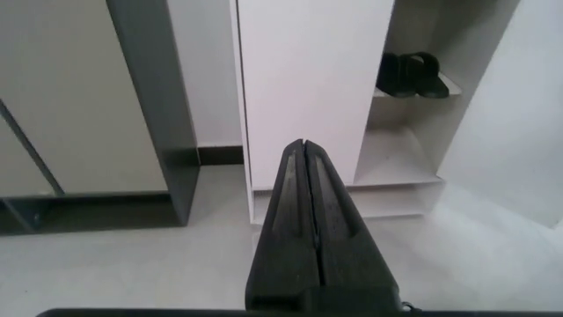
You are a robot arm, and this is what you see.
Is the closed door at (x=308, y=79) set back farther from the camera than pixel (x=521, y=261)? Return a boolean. false
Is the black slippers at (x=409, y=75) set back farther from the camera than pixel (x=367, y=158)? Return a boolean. false
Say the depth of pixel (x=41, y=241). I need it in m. about 0.726 metres
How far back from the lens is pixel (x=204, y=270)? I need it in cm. about 67.7 centimetres
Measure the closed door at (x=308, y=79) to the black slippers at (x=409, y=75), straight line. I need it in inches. about 10.8 inches
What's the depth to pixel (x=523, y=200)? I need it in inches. about 23.5 inches
